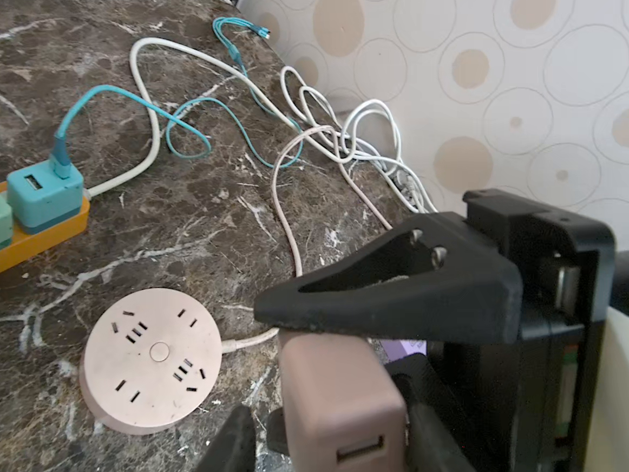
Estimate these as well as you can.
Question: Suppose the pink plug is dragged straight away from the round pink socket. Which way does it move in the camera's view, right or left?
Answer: right

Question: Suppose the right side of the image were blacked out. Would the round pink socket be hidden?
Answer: no

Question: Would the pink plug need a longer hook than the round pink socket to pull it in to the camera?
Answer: no

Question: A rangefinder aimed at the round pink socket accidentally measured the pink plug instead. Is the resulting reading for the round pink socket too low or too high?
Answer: too low

